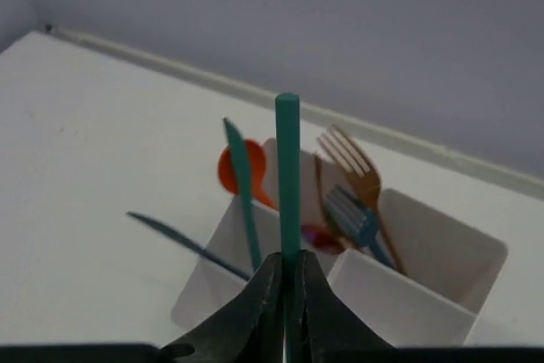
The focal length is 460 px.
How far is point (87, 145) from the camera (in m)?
0.53
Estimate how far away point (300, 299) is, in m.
0.10
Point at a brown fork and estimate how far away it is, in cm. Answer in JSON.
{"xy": [358, 169], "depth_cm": 30.2}
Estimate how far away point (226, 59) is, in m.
0.60
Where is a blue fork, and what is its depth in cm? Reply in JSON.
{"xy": [354, 218], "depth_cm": 31.1}
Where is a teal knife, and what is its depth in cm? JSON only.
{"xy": [234, 140], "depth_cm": 31.8}
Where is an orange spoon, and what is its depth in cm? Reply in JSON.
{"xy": [255, 154], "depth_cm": 33.8}
